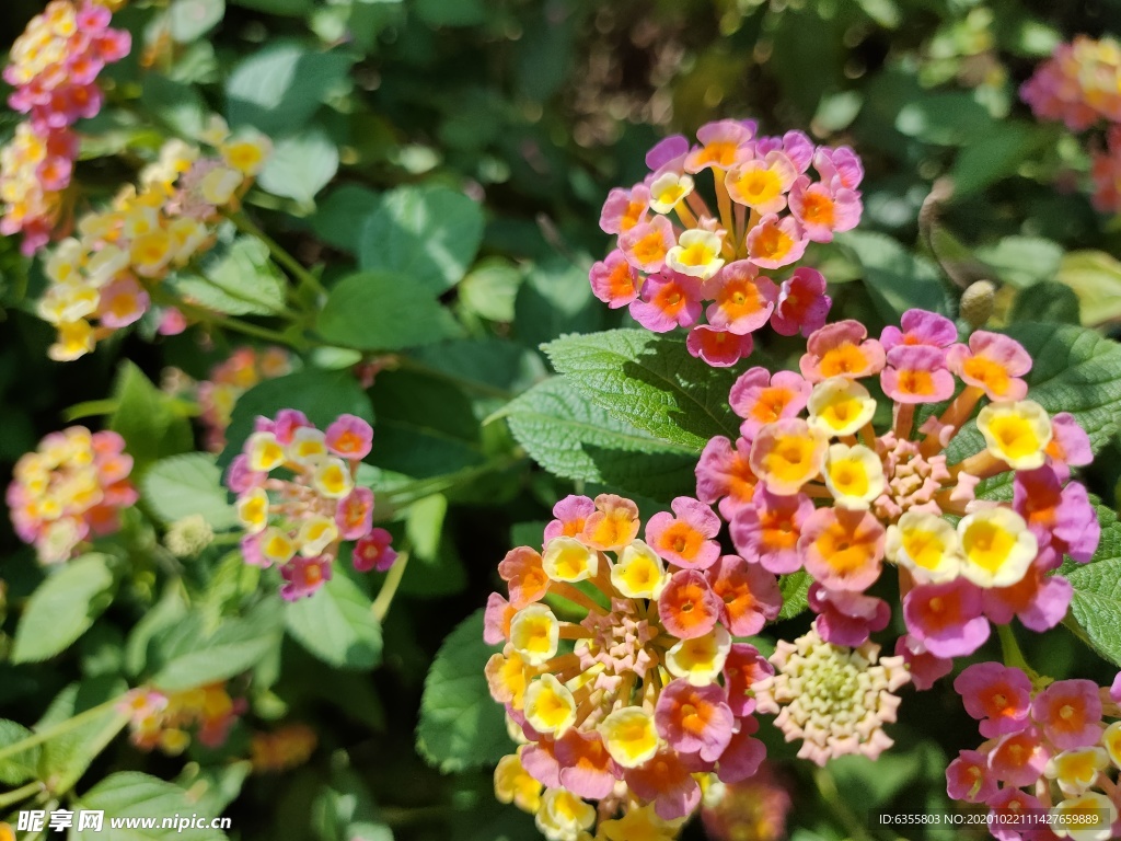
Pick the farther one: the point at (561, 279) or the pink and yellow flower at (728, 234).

the point at (561, 279)

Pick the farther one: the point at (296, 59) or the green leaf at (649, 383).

the point at (296, 59)

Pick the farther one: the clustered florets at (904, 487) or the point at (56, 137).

the point at (56, 137)

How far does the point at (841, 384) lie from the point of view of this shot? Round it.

11 cm

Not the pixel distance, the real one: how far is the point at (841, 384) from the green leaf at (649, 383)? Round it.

3 cm

